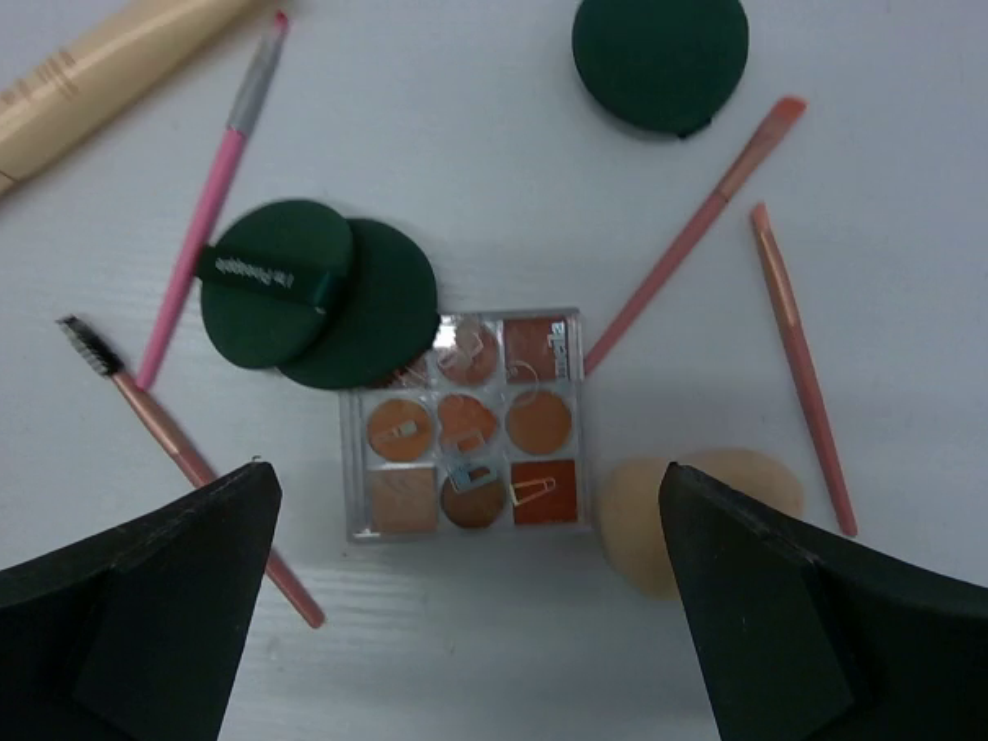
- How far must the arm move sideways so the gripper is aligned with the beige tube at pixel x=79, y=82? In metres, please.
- Probably 0.107 m to the left.
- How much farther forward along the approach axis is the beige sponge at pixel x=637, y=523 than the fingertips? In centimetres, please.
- 1.2 cm from the fingertips.
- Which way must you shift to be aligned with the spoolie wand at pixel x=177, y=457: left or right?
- I'm going with left.
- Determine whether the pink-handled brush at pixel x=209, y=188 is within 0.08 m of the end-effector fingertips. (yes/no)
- No.
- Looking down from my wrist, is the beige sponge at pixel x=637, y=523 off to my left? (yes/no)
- No.
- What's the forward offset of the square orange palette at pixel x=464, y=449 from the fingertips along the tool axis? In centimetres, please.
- It's 3.0 cm.
